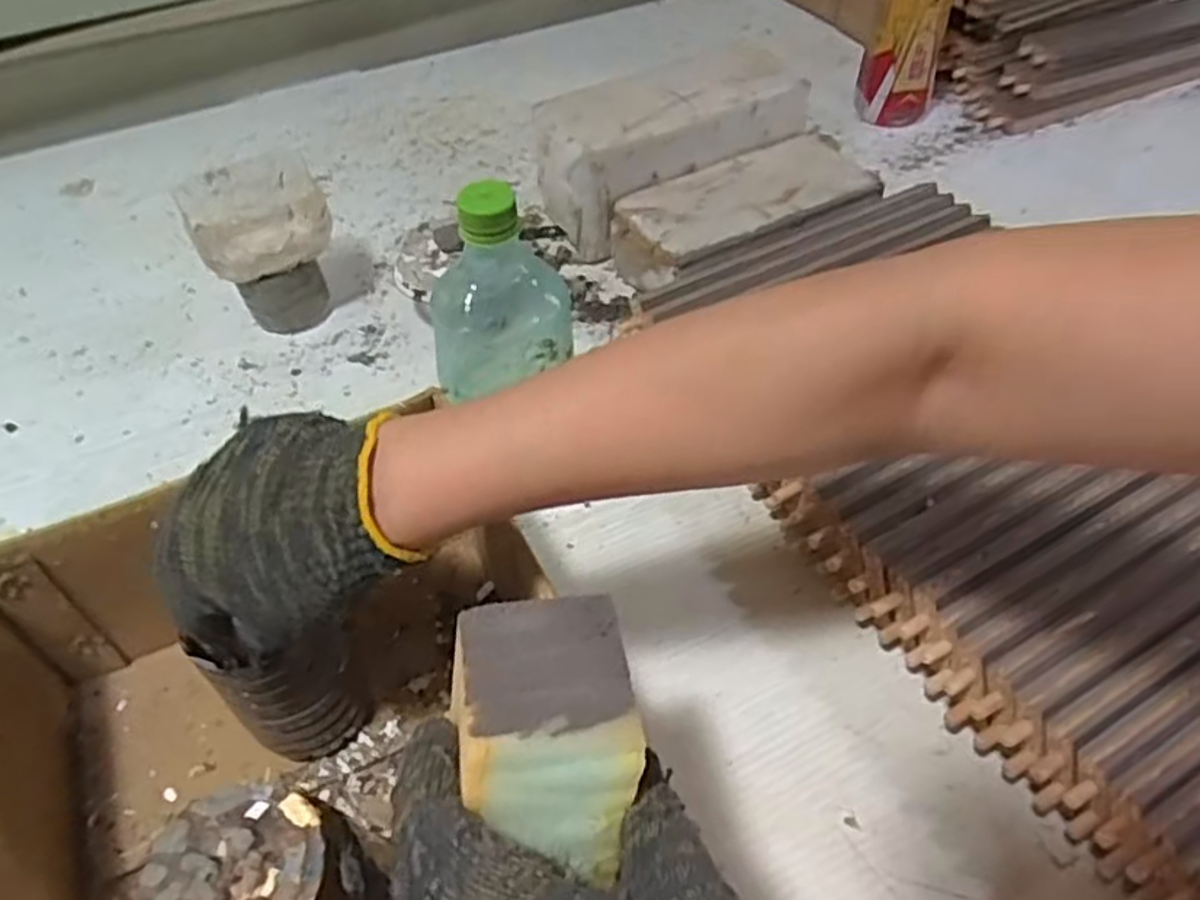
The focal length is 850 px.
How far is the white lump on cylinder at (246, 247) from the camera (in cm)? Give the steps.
Opposite edges: (274, 150), (273, 334)
Actual size ≈ 14.3 cm
Size in pixels = √((274 - 273)² + (334 - 150)²) = 184 px
Depth = focal length · actual size / size in pixels = 850 · 14.3 / 184 = 66.1 cm
